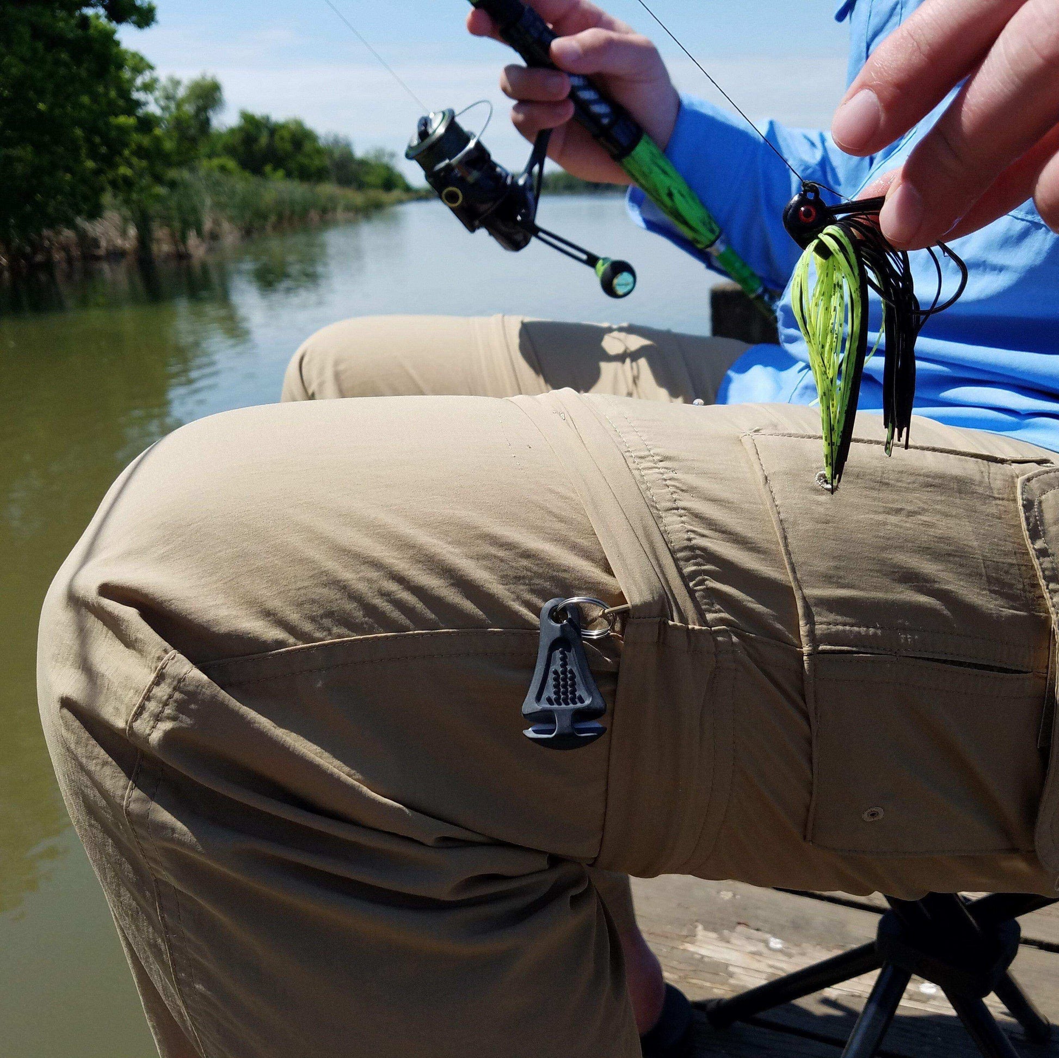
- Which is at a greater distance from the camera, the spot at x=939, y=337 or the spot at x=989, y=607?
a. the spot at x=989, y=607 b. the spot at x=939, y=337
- b.
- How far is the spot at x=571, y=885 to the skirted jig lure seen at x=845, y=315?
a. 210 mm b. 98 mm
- a.
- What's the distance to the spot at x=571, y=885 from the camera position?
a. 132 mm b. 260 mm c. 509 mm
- c.
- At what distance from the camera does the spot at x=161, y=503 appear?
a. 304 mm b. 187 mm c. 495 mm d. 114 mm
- c.
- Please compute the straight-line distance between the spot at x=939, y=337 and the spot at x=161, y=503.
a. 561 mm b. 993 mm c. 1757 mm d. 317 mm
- d.
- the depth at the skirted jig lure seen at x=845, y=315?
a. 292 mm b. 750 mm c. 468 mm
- c.
